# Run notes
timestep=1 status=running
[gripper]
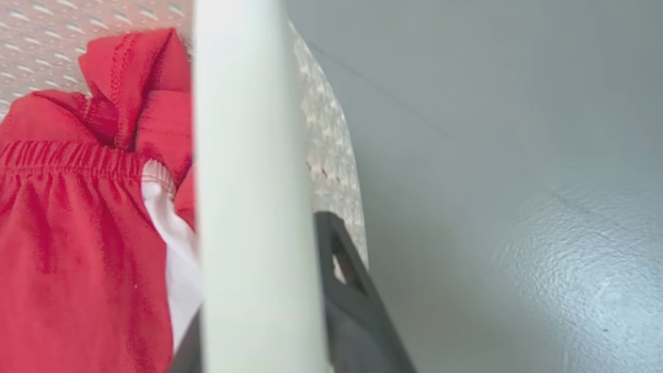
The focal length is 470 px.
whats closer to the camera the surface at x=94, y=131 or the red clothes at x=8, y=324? the red clothes at x=8, y=324
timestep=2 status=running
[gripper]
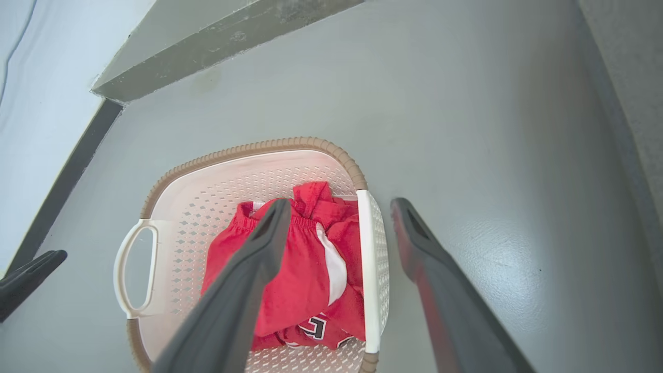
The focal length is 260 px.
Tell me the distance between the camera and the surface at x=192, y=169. around 26.1 cm
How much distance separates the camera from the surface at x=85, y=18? around 61.1 cm
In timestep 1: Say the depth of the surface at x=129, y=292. around 13.9 cm
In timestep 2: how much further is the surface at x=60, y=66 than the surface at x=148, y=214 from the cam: around 37.0 cm
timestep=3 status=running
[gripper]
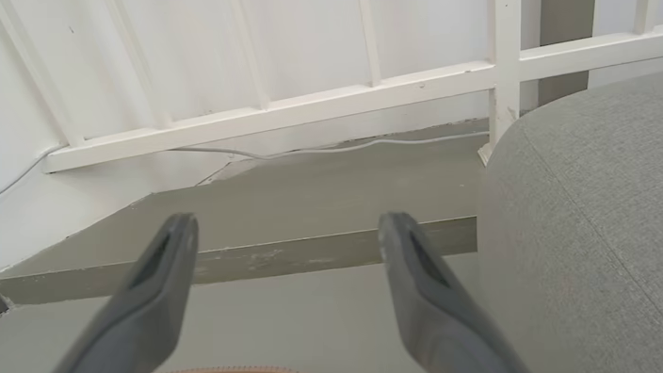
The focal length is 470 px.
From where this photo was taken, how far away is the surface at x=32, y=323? around 80.9 cm
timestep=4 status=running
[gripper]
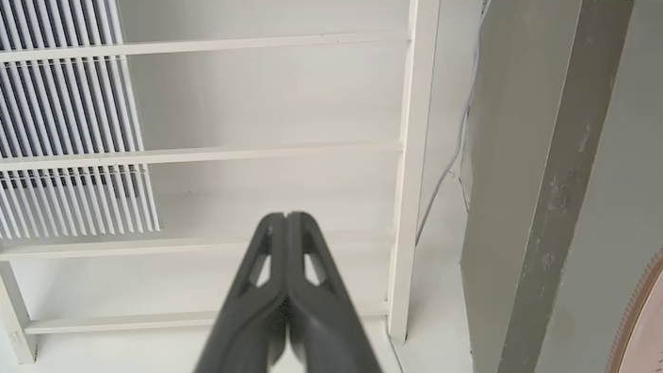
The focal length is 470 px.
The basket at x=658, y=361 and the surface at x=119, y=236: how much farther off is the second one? around 38.1 cm
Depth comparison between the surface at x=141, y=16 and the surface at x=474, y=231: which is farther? the surface at x=474, y=231
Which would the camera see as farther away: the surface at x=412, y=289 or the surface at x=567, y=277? the surface at x=412, y=289
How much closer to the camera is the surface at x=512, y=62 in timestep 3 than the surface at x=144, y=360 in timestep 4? 21.5 cm
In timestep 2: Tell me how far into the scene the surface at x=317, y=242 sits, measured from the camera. around 24.7 cm
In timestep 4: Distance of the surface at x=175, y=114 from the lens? around 89.5 cm
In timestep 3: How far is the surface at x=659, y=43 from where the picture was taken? around 70.9 cm
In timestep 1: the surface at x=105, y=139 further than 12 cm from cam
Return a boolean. true
